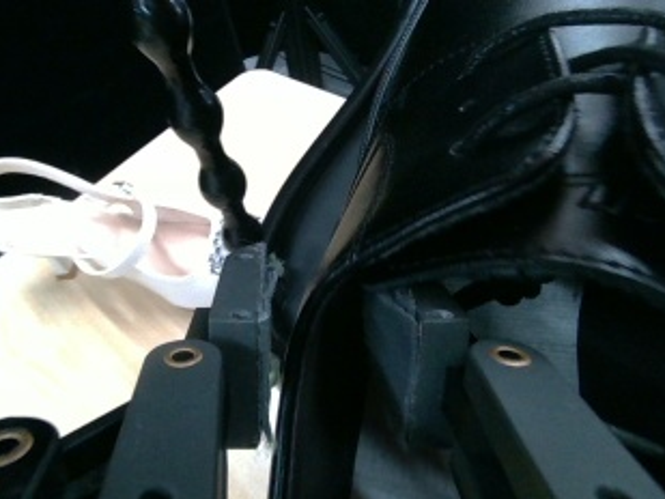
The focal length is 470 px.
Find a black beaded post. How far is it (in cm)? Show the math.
Position in the image: (196, 119)
Endpoints: (172, 128), (223, 111)
Span in the image = √((223 − 172)² + (128 − 111)²) = 54 px
Real span ≈ 1.5 cm
Distance from the camera = focal length × real span / span in the image = 470 × 1.5 / 54 = 13.1 cm
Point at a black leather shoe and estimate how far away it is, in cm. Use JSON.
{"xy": [579, 160], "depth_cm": 7.6}
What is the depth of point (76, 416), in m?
0.308
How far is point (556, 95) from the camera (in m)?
0.081
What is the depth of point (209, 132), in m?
0.136
